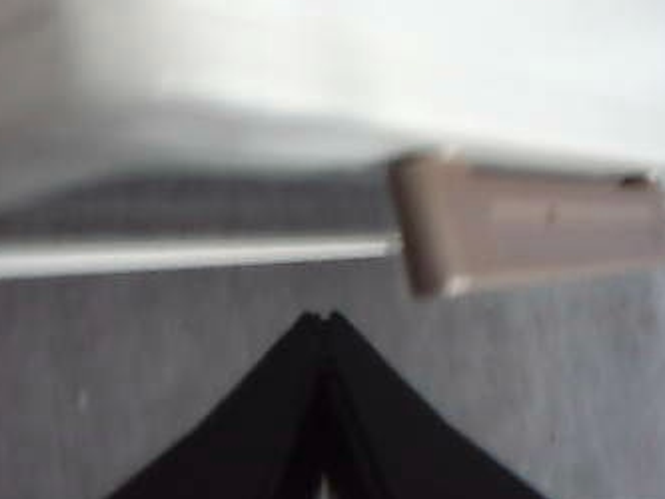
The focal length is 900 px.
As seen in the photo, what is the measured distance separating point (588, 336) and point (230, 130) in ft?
1.94

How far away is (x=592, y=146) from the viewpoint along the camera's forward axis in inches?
7.98

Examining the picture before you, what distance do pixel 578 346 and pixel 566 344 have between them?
1.9 centimetres

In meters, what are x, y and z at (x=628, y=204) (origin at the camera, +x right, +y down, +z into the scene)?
(0.079, -0.012, 0.244)

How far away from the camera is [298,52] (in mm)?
124

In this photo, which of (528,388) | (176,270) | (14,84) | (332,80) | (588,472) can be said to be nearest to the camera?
(14,84)

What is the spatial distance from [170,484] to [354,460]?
1.9cm

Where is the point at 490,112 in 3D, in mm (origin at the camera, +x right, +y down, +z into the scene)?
(29, -25, 167)

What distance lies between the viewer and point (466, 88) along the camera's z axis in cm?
16.1

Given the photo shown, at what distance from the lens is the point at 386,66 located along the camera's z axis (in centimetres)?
14.1

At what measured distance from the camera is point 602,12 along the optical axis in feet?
0.73

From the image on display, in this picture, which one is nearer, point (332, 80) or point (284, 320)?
point (332, 80)

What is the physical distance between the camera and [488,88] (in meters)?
0.17

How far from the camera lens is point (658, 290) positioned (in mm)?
812

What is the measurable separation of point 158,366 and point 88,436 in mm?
40

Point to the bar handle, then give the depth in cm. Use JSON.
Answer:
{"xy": [536, 238], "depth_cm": 19.5}

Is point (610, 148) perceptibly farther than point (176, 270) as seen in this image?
No

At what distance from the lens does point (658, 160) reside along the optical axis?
0.24 meters
